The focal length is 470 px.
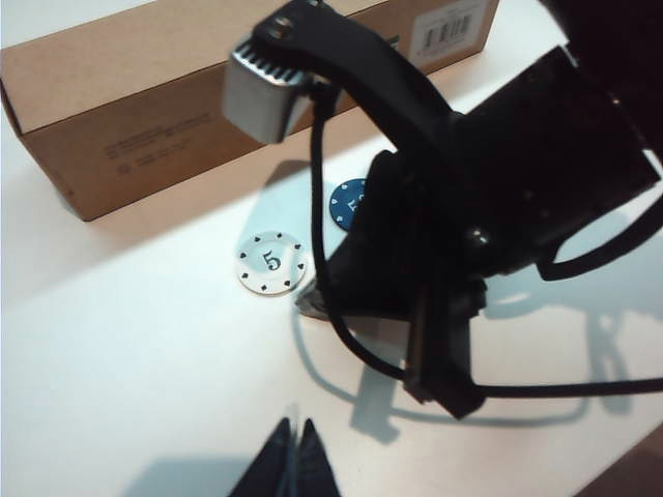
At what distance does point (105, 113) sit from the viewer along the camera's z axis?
0.22 m

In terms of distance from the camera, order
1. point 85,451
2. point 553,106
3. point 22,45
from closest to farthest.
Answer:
point 553,106 → point 85,451 → point 22,45

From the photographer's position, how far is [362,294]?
0.681 ft

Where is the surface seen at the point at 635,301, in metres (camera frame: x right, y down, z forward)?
(0.156, 0.027, 0.249)

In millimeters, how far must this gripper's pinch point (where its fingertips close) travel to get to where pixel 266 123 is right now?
96

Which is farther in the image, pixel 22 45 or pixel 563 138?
pixel 22 45

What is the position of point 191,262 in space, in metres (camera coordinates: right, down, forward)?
(-0.080, 0.007, 0.252)

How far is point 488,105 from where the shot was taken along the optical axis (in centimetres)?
15.9

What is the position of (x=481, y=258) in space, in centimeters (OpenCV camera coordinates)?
(4.7, 0.3, 15.6)

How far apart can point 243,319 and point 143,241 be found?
0.07 meters

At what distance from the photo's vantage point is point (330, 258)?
0.21m

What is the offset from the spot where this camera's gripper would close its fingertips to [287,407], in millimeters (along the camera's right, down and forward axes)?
(-15, 35, 122)

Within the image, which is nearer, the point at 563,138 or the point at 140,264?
the point at 563,138

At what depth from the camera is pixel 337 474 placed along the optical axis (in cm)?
20.4

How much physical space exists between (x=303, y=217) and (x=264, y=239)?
0.03 meters

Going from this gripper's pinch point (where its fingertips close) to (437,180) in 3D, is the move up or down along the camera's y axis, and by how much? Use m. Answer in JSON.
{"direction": "up", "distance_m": 0.060}

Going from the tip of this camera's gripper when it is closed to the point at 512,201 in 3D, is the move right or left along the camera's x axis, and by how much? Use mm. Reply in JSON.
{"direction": "right", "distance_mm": 64}

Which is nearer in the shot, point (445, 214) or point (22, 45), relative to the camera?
point (445, 214)

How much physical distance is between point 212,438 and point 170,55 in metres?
0.18

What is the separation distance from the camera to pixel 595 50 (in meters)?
0.13

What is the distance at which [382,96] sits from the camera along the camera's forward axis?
14.2 centimetres

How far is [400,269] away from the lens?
0.524 feet

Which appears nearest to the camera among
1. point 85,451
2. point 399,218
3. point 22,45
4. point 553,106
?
point 553,106

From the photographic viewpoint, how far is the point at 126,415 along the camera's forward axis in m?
0.21

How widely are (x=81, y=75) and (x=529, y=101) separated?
7.90 inches

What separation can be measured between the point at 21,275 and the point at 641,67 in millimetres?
279

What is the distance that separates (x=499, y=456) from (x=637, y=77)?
0.531 ft
